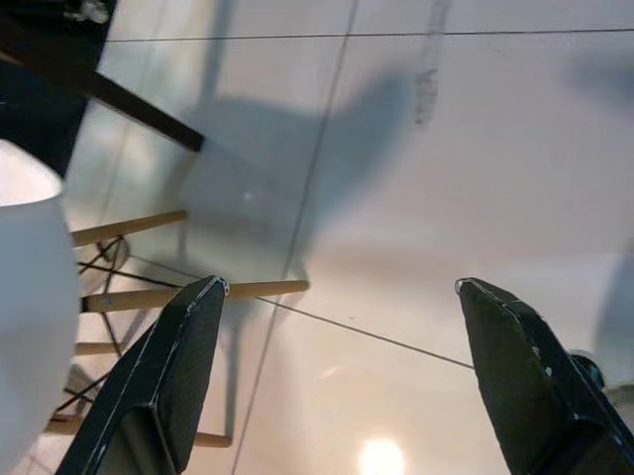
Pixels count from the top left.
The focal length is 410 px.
Question: Depth of pixel (394, 372) from the viewer?
Answer: 25.5 inches

Question: What depth would a depth sensor at the camera report for pixel (249, 451)?
Answer: 30.6 inches

Question: whats closer to the camera pixel (617, 283) or pixel (395, 318)
Answer: Pixel (617, 283)

